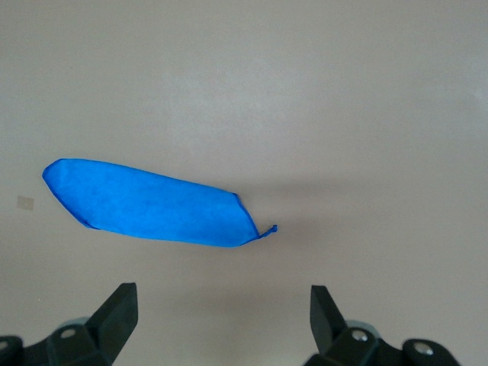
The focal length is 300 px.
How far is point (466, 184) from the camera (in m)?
0.541
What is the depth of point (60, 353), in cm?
9.5
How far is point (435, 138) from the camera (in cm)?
52.8
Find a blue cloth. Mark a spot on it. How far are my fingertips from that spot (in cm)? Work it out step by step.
Where the fingertips would meet: pixel (226, 291), depth ~ 16.4 cm
Blue cloth: pixel (110, 197), depth ~ 53.4 cm
Ahead = object depth - fingertip depth = 53.4 - 16.4 = 37.0 cm
Right of the fingertips ~ -23.4 cm
Down from the fingertips ~ -3.5 cm
Distance = sqrt(ahead**2 + right**2 + down**2) = sqrt(37.0**2 + (-23.4)**2 + (-3.5)**2) = 43.9 cm
